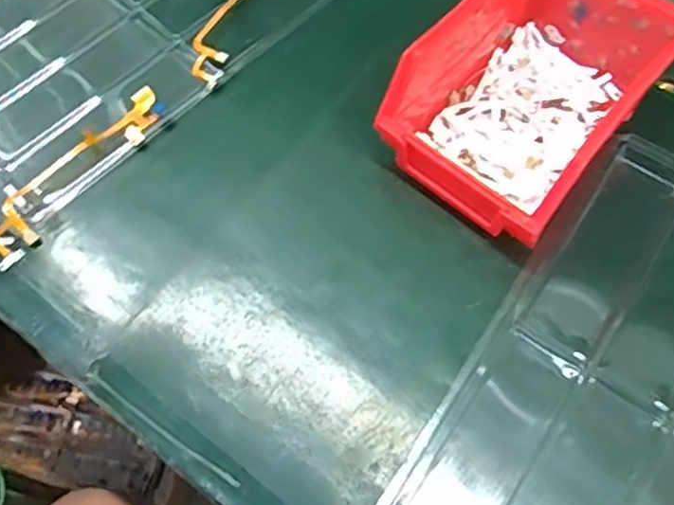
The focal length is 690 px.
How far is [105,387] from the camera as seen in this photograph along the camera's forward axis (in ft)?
1.145

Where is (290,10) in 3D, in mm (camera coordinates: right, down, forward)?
(-31, -162, 450)

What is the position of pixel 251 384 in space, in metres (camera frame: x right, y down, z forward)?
(-0.042, 0.064, 0.350)

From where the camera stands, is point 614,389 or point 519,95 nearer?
point 614,389

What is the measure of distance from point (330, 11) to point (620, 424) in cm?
30.0

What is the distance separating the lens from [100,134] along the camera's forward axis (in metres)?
0.403

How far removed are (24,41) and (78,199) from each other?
13.1 centimetres

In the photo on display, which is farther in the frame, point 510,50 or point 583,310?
point 510,50

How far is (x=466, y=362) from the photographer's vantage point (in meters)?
0.349

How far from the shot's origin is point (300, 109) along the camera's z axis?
418 mm

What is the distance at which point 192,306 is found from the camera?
14.39 inches

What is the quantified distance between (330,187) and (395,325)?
90 millimetres

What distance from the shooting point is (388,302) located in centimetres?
36.4

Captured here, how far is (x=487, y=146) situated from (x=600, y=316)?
11.2 cm

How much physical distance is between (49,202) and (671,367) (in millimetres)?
340

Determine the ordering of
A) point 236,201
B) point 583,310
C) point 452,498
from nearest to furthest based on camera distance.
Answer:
1. point 452,498
2. point 583,310
3. point 236,201

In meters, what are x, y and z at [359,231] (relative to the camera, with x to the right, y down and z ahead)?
(0.012, -0.012, 0.383)

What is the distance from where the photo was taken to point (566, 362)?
1.140 feet

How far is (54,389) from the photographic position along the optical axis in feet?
3.125

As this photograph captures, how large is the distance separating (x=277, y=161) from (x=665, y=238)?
0.722ft

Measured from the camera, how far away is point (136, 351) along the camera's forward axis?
1.169ft

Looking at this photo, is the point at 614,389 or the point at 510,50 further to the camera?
the point at 510,50

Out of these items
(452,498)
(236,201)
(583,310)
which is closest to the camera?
(452,498)
